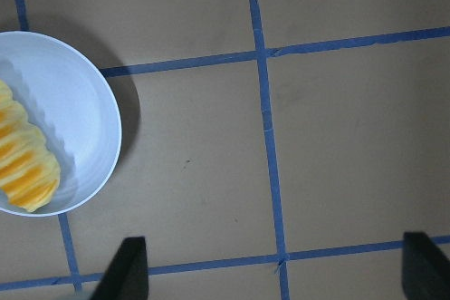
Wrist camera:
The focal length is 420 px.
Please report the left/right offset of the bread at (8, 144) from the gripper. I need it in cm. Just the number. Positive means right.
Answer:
-24.9
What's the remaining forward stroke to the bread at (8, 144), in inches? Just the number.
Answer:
10.4
